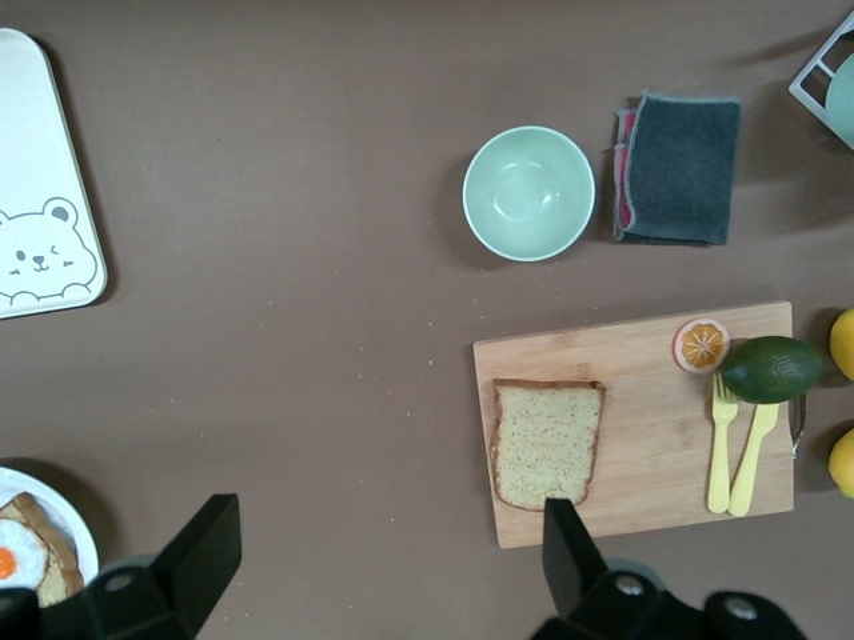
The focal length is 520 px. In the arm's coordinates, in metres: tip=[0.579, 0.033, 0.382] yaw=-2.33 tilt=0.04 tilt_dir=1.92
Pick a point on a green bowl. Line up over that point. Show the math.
Green bowl: at (529, 187)
Going straight down, the gripper lands at: (423, 322)
Error right in the picture: about 0.106 m
Error up in the picture: about 0.135 m
Picture right, in the arm's axes = (cos(yaw), sin(yaw)) = (cos(-2.33), sin(-2.33)) = (-0.688, -0.725)
Picture up, in the arm's axes = (-sin(yaw), cos(yaw)) = (0.725, -0.688)
Move = error right * picture right + error up * picture up = 0.106 * (-0.688, -0.725) + 0.135 * (0.725, -0.688) = (0.025, -0.170) m
New position = tip + move = (0.579, 0.033) + (0.025, -0.170) = (0.604, -0.137) m
Length of the move = sqrt(0.025^2 + (-0.170)^2) = 0.172 m
Already lined up (within 0.02 m)? 0.172 >= 0.02, so no
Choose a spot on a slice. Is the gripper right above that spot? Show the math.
Slice: at (547, 420)
Going straight down, the gripper lands at: (423, 322)
Error right in the picture: about 0.127 m
Error up in the picture: about -0.100 m
Picture right, in the arm's axes = (cos(yaw), sin(yaw)) = (cos(-2.33), sin(-2.33)) = (-0.688, -0.725)
Picture up, in the arm's axes = (-sin(yaw), cos(yaw)) = (0.725, -0.688)
Move = error right * picture right + error up * picture up = 0.127 * (-0.688, -0.725) + (-0.100) * (0.725, -0.688) = (-0.160, -0.023) m
New position = tip + move = (0.579, 0.033) + (-0.160, -0.023) = (0.419, 0.010) m
Length of the move = sqrt((-0.160)^2 + (-0.023)^2) = 0.162 m
Lined up (within 0.02 m)? 0.162 >= 0.02, so no
